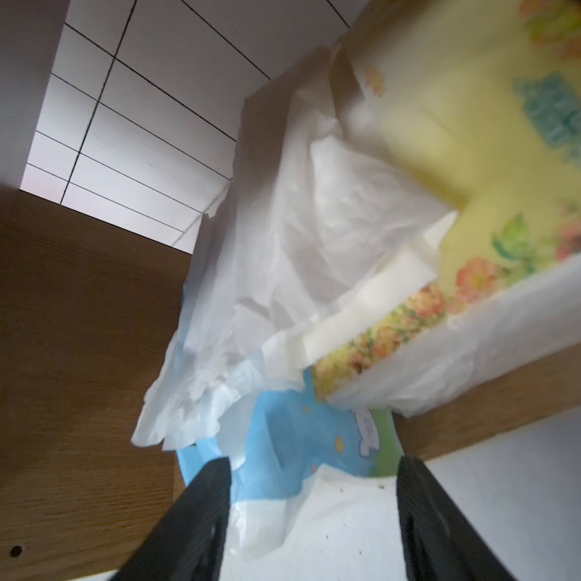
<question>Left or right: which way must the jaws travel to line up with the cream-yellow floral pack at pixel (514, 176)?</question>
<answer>Right</answer>
